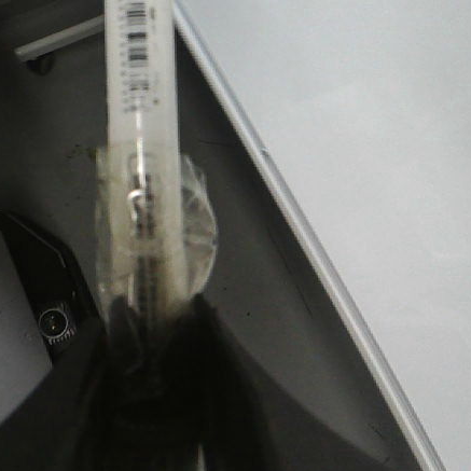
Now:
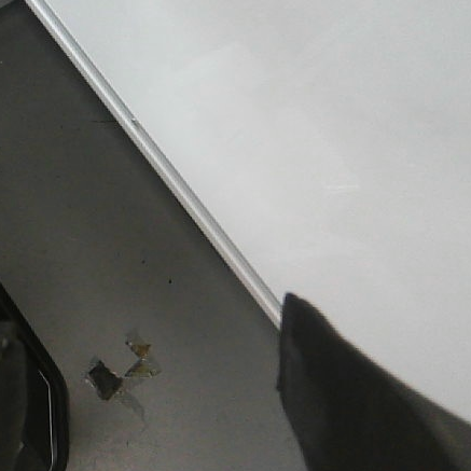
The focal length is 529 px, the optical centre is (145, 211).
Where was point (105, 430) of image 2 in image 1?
hidden
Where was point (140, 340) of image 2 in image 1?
hidden
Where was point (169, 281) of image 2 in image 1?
[248, 310]
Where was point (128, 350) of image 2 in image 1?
hidden
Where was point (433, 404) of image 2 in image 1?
on the gripper
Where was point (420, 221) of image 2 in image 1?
out of view
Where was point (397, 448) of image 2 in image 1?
on the gripper
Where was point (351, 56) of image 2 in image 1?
out of view
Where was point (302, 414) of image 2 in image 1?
on the gripper
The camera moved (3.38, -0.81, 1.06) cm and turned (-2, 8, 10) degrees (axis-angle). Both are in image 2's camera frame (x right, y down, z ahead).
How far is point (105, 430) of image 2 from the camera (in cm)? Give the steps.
Same point in image 1: hidden, so can't triangulate
Estimated depth ≈ 99.2 cm
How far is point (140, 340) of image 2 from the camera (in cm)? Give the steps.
Same point in image 1: hidden, so can't triangulate
Estimated depth ≈ 103.5 cm
